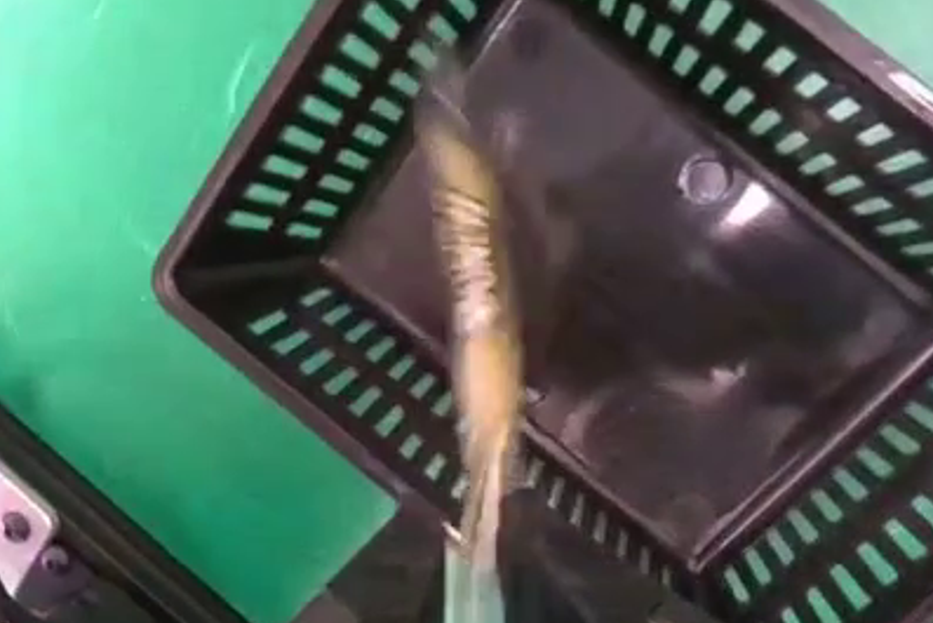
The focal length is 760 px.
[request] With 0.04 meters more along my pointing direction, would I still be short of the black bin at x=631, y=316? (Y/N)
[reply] Y
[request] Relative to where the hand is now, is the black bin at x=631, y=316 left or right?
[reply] From what I can see, right.
